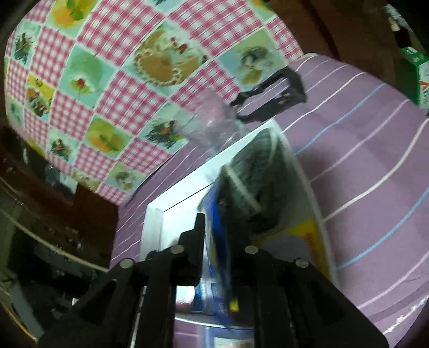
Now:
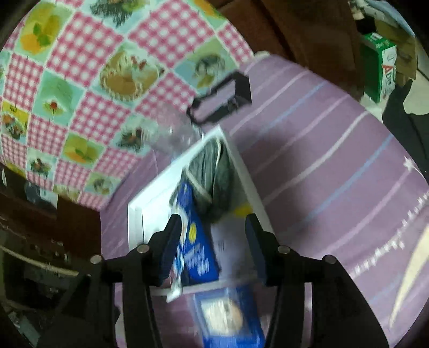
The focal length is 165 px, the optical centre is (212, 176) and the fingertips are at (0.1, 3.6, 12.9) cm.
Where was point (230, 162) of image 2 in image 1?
[288, 164]
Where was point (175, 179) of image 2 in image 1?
[208, 181]
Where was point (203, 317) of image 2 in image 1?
out of view
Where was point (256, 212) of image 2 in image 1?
[322, 234]
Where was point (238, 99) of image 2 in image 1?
[292, 92]
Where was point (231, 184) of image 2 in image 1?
[286, 191]
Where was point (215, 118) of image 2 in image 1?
[264, 117]
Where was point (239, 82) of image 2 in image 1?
[292, 77]
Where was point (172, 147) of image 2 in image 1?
[210, 143]
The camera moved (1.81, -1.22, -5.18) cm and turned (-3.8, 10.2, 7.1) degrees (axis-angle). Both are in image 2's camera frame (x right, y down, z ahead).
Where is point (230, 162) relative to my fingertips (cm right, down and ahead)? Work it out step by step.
Match in image 1: (288, 164)
Lens distortion: too large to triangulate
Estimated depth ≈ 20.3 cm
Right of the camera = (x − centre x) × depth ÷ focal length = (230 − 212) × 20.3 ÷ 165 = 2.2 cm
Down from the camera = (y − centre y) × depth ÷ focal length = (162 − 176) × 20.3 ÷ 165 = -1.7 cm
From the fingertips = (right, down, depth) − fingertips = (2.2, -1.7, 20.3) − (0.1, 3.6, 12.9) = (2.1, -5.3, 7.4) cm
Between the fingers? no
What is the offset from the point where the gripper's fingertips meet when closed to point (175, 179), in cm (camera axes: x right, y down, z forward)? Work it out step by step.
Match in image 1: (208, 181)
Lens distortion: small
With the camera's turn undone = (208, 181) rotated by (3.8, -10.2, -7.1) degrees = (178, 172)
Shift in y = 172 − 179 = -7 px, too small to triangulate
Estimated depth ≈ 29.8 cm
Right of the camera = (x − centre x) × depth ÷ focal length = (175 − 212) × 29.8 ÷ 165 = -6.7 cm
Down from the camera = (y − centre y) × depth ÷ focal length = (179 − 176) × 29.8 ÷ 165 = 0.5 cm
From the fingertips = (right, down, depth) − fingertips = (-6.7, 0.5, 29.8) − (0.1, 3.6, 12.9) = (-6.8, -3.1, 16.9) cm
Between the fingers? no
